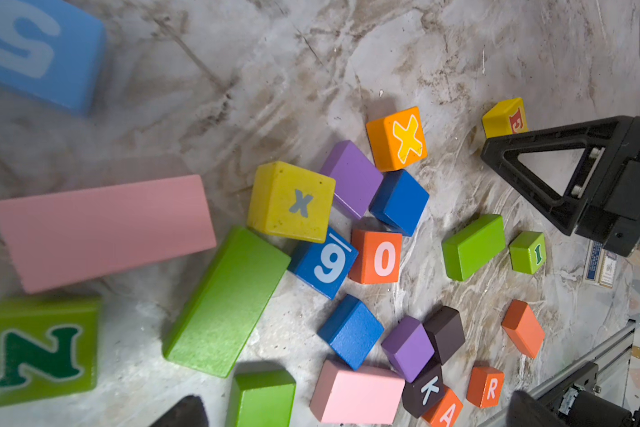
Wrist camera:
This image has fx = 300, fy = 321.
**Question:** Left of the end effector or right of it, where's the block at [75, 235]?
**Answer:** left

**Question:** What's the range from the camera to the block at [75, 235], in inches? Roughly is fine. Leave out the unit.
**Answer:** 4

